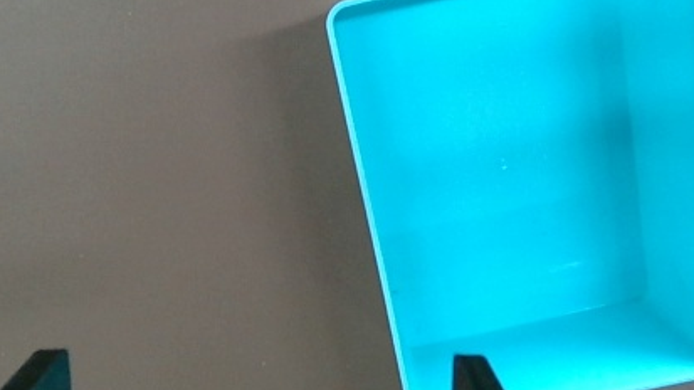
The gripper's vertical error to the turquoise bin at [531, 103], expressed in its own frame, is 4 centimetres up.
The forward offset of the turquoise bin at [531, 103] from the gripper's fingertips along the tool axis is 36 centimetres.
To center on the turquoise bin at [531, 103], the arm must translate right.
